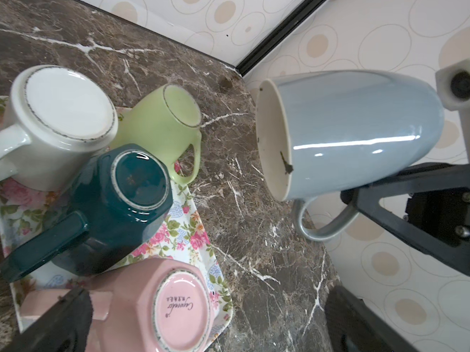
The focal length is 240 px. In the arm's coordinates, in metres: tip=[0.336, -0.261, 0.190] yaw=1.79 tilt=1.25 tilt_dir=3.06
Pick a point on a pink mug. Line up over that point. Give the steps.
Pink mug: pixel (149, 333)
Where the gripper would land: (106, 327)
Gap right in the image ≈ 0.017 m
Gap up in the image ≈ -0.004 m
Image right, in the arm's axes = (cos(yaw), sin(yaw)) = (cos(1.79), sin(1.79)) = (-0.217, 0.976)
Image up, in the arm's axes = (-sin(yaw), cos(yaw)) = (-0.976, -0.217)
Move = gap right × image right + gap up × image up = 0.017 × (-0.217, 0.976) + (-0.004) × (-0.976, -0.217) = (0.000, 0.017) m
Target = tip + move = (0.336, -0.261) + (0.000, 0.017) = (0.336, -0.244) m
Length of the move = √(0.000² + 0.017²) = 0.017 m
Lined up before the move (within 0.02 m)? 0.017 < 0.02, so yes
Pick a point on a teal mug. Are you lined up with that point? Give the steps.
Teal mug: pixel (108, 213)
Where the gripper would land: (106, 327)
Gap right in the image ≈ -0.022 m
Gap up in the image ≈ 0.057 m
Image right, in the arm's axes = (cos(yaw), sin(yaw)) = (cos(1.79), sin(1.79)) = (-0.217, 0.976)
Image up, in the arm's axes = (-sin(yaw), cos(yaw)) = (-0.976, -0.217)
Move = gap right × image right + gap up × image up = -0.022 × (-0.217, 0.976) + 0.057 × (-0.976, -0.217) = (-0.051, -0.034) m
Target = tip + move = (0.336, -0.261) + (-0.051, -0.034) = (0.285, -0.295) m
Length of the move = √((-0.051)² + (-0.034)²) = 0.061 m
Lined up (within 0.02 m)? 0.061 ≥ 0.02, so no
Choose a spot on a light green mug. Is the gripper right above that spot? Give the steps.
Light green mug: pixel (161, 124)
Where the gripper would land: (106, 327)
Gap right in the image ≈ 0.012 m
Gap up in the image ≈ 0.174 m
Image right, in the arm's axes = (cos(yaw), sin(yaw)) = (cos(1.79), sin(1.79)) = (-0.217, 0.976)
Image up, in the arm's axes = (-sin(yaw), cos(yaw)) = (-0.976, -0.217)
Move = gap right × image right + gap up × image up = 0.012 × (-0.217, 0.976) + 0.174 × (-0.976, -0.217) = (-0.172, -0.026) m
Target = tip + move = (0.336, -0.261) + (-0.172, -0.026) = (0.164, -0.287) m
Length of the move = √((-0.172)² + (-0.026)²) = 0.174 m
Lined up (within 0.02 m)? 0.174 ≥ 0.02, so no
